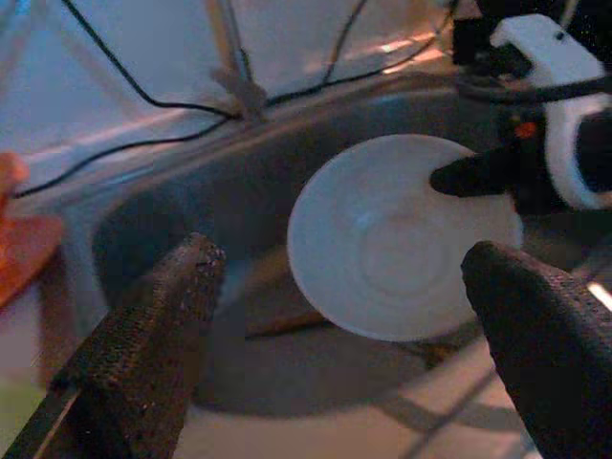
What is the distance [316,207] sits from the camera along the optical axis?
0.976ft

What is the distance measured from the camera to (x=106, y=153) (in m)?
0.449

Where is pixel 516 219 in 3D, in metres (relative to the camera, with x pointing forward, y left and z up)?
(0.249, -0.135, 0.006)

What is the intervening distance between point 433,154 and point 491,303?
0.761ft

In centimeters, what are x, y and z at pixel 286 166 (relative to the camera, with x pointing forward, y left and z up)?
(48.5, 2.9, 7.8)

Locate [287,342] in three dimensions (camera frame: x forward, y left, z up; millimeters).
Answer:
(414, 24, -123)

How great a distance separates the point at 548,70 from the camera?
0.634ft

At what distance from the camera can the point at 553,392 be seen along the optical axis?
66 mm

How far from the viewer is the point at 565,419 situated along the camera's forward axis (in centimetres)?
6.4

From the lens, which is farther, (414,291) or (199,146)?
(199,146)

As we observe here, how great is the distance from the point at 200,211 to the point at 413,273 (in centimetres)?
26.1

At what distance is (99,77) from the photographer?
0.414 m

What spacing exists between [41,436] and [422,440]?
4.63 inches

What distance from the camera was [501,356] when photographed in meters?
0.082

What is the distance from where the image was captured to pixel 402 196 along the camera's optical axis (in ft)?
1.007

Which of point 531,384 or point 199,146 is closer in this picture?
point 531,384

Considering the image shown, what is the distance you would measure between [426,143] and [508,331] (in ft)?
0.799

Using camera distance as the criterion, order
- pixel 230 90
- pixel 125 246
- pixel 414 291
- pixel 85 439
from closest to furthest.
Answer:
pixel 85 439 < pixel 414 291 < pixel 125 246 < pixel 230 90

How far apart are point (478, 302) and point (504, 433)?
0.067m

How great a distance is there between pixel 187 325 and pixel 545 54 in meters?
0.221

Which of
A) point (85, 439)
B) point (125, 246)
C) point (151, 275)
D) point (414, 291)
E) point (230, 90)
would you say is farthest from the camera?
point (230, 90)

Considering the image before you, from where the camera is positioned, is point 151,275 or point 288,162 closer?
point 151,275

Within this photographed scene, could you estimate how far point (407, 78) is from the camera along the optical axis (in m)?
0.567
